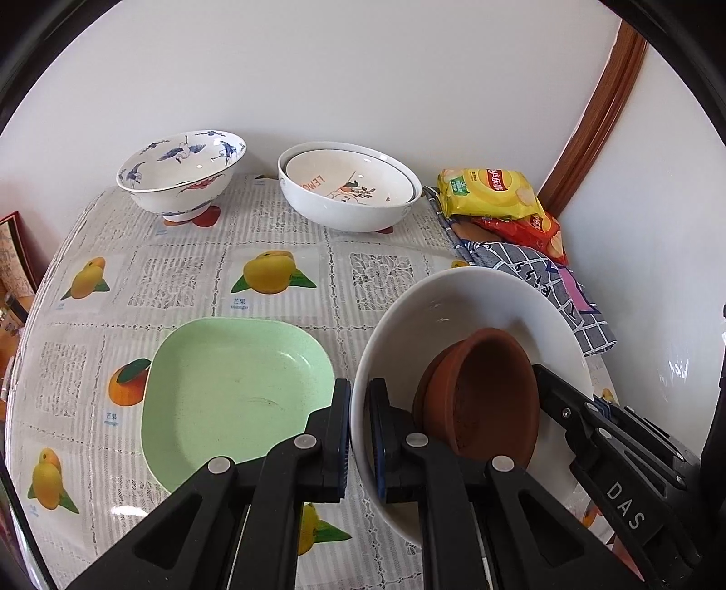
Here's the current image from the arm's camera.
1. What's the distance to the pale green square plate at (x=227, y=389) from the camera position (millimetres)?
198 millimetres
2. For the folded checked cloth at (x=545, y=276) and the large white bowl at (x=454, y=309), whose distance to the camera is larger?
the folded checked cloth
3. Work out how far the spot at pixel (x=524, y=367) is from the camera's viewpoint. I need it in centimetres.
11.5 centimetres
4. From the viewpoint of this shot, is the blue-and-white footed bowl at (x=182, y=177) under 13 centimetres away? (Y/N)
N
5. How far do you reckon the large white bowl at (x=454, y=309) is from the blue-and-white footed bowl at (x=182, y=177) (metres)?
0.417 metres
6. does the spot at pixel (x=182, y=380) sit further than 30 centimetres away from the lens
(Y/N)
N
